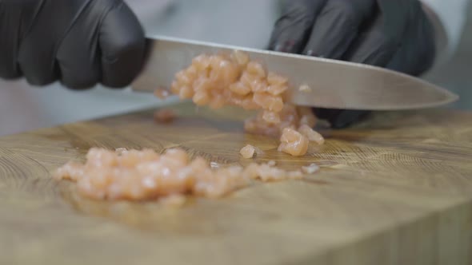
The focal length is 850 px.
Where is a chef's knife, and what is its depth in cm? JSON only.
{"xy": [304, 75], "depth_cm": 52.9}
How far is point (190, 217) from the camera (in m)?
0.406
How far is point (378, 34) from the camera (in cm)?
54.8
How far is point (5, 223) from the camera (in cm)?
40.3
